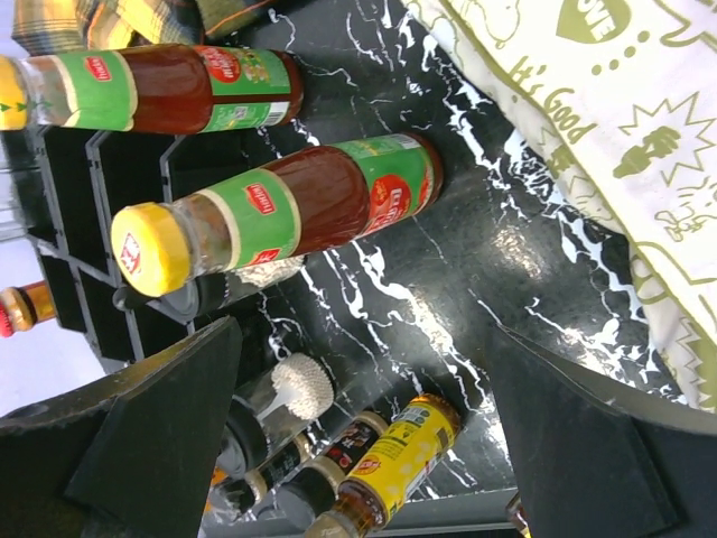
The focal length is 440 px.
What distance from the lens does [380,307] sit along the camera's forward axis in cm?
35.0

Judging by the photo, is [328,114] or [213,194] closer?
[213,194]

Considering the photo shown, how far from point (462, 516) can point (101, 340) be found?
473 mm

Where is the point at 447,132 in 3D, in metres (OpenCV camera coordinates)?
(0.052, -0.087, 0.270)

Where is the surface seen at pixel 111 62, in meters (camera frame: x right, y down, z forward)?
(-0.131, -0.110, 0.225)

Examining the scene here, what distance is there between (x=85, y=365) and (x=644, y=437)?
0.984 metres

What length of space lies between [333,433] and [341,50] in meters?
0.346

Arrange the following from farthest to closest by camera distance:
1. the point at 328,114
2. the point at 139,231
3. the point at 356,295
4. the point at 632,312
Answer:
the point at 356,295, the point at 328,114, the point at 632,312, the point at 139,231

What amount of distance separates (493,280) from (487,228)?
35 mm

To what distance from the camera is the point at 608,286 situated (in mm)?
243

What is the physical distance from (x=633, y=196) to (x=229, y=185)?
166 millimetres

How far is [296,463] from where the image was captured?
0.464 meters

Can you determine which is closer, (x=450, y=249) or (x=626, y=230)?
(x=626, y=230)

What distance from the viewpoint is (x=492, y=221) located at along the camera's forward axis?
0.272 meters

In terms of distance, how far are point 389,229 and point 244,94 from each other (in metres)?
0.132

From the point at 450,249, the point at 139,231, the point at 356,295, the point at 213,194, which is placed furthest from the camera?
the point at 356,295

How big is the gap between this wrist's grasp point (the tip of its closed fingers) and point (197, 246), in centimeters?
6.6

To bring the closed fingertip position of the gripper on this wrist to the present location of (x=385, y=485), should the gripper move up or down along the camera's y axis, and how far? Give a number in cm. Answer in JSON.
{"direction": "down", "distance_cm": 11.1}

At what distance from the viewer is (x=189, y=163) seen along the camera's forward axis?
1.116 feet

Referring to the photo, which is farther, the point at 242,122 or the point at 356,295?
the point at 356,295

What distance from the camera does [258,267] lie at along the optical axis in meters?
0.340

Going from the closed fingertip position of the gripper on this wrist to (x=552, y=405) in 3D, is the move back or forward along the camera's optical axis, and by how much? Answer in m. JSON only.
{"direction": "back", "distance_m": 0.057}

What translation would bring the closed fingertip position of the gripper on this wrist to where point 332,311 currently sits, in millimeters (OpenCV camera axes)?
(-25, 13, 237)

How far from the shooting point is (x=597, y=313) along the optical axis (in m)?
0.251

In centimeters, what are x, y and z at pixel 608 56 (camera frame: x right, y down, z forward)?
(9.8, -8.6, 17.2)

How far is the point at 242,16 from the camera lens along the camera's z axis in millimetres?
317

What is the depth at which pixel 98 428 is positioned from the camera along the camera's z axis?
0.231 ft
